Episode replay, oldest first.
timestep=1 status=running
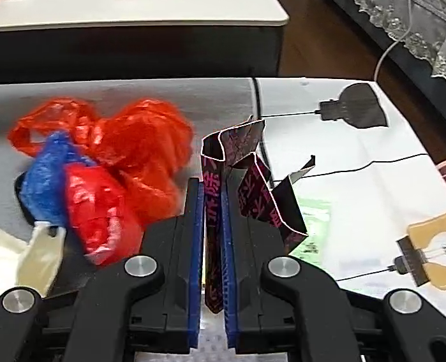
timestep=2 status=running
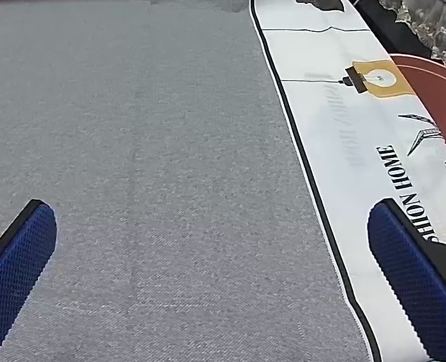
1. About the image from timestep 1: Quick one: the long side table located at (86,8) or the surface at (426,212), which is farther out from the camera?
the long side table located at (86,8)
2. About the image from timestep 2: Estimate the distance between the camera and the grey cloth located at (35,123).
27.6cm
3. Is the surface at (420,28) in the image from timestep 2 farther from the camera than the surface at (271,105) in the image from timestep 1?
yes
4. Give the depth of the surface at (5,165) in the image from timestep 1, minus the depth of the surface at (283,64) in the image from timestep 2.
-7.2cm
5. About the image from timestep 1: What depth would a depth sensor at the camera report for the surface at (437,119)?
92.5cm
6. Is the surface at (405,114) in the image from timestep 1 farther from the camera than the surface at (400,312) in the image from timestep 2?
yes
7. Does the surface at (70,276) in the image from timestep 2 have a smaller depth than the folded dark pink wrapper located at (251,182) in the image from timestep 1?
no
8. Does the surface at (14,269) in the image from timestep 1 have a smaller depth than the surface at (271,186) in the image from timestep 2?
yes
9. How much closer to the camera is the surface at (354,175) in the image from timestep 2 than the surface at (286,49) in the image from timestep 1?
89.7cm
